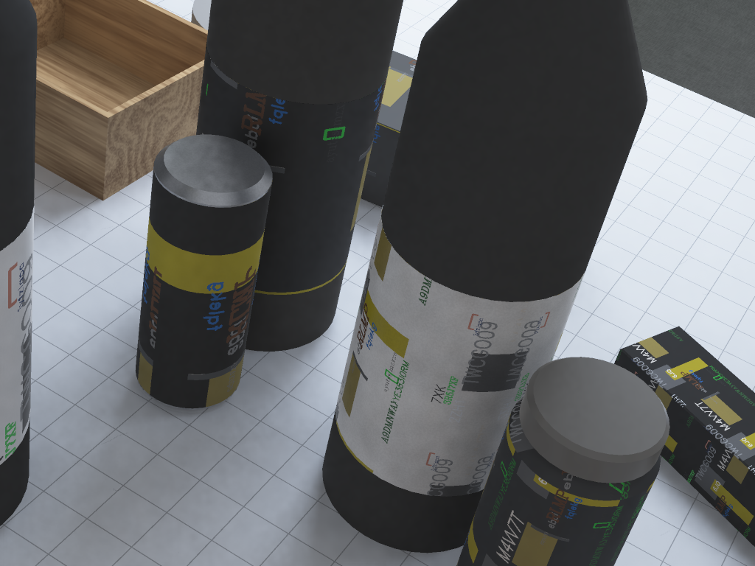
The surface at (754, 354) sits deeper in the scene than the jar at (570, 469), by 11.3 inches.
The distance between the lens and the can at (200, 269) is 22.4 inches.
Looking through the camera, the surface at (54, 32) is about 34.0 inches away.
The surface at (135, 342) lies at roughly 26.0 inches from the camera.
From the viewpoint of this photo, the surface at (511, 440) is 18.9 inches away.
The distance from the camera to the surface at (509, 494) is 19.1 inches.
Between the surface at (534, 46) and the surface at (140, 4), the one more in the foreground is the surface at (534, 46).
